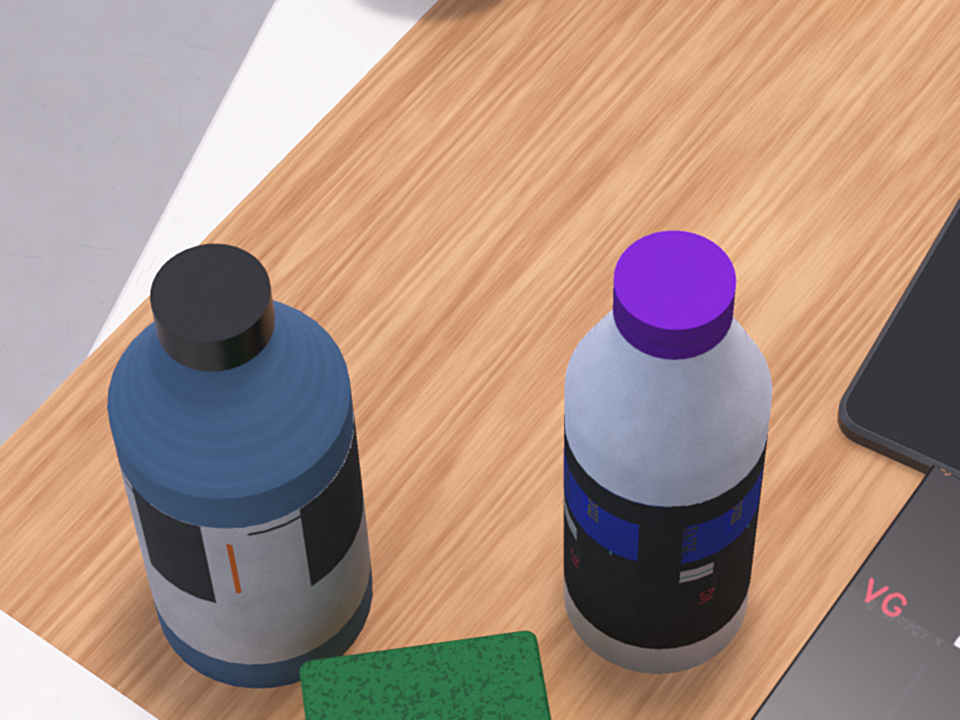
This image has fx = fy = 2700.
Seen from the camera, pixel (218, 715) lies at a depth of 77 centimeters.
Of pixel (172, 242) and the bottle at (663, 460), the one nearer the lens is the bottle at (663, 460).
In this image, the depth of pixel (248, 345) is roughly 67 centimeters.
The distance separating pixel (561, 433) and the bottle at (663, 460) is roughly 14 centimeters.
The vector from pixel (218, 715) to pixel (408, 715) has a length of 7 centimeters.
